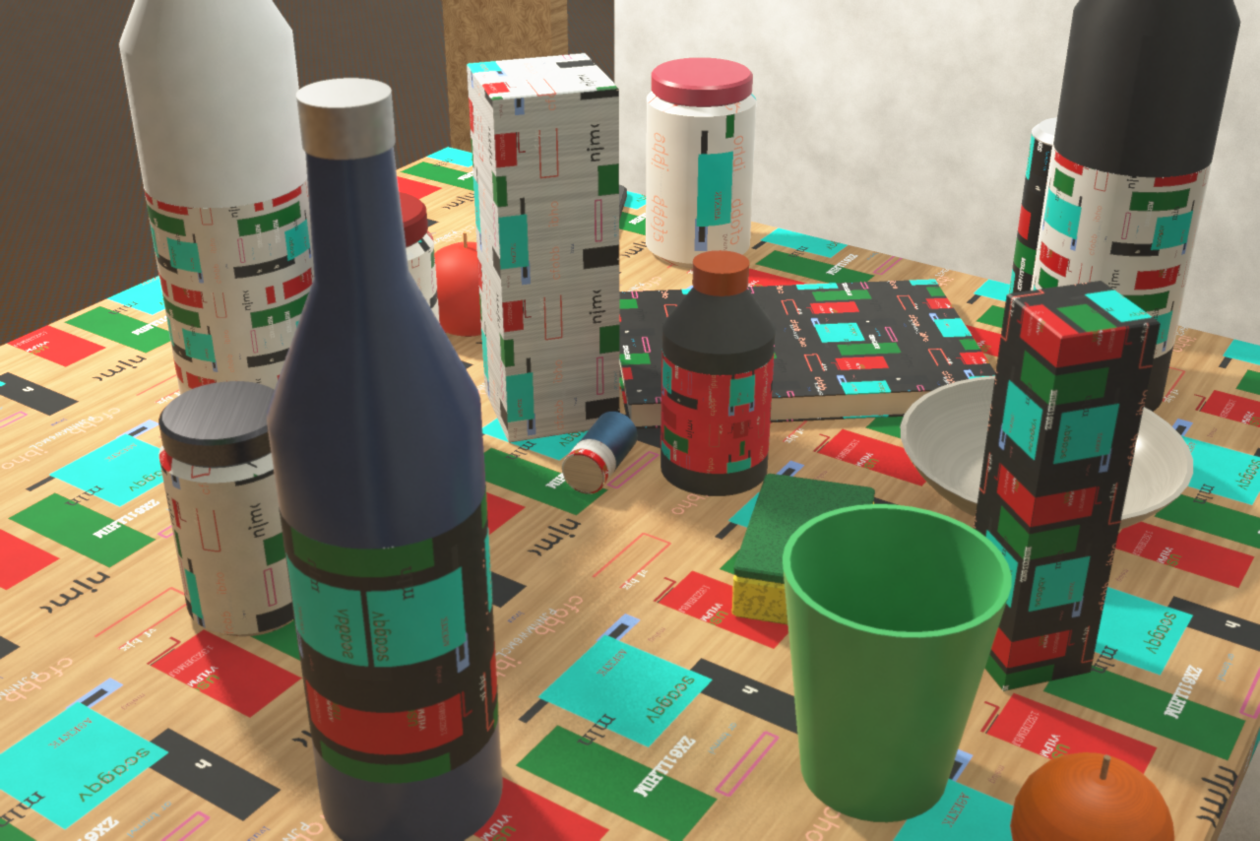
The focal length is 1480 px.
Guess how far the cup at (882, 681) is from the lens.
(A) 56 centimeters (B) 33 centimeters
(A) 56 centimeters
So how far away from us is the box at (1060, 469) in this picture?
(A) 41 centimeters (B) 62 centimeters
(B) 62 centimeters
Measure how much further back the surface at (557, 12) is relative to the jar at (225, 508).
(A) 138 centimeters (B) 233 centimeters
(B) 233 centimeters
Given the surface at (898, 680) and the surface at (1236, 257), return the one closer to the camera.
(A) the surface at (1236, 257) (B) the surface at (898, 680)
(B) the surface at (898, 680)
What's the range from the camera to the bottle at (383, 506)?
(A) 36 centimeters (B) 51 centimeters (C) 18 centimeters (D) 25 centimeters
(B) 51 centimeters
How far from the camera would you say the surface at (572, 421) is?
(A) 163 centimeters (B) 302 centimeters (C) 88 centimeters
(C) 88 centimeters
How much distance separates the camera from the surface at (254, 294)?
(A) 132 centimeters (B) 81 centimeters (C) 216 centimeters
(B) 81 centimeters
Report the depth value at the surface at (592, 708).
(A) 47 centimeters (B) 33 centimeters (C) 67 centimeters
(C) 67 centimeters
